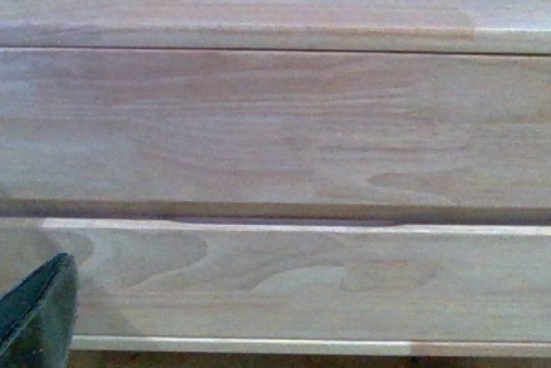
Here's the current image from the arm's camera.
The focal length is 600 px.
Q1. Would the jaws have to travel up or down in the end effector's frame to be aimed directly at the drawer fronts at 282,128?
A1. The gripper should go down.

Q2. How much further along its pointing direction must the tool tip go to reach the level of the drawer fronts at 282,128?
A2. Around 0.300 metres forward.

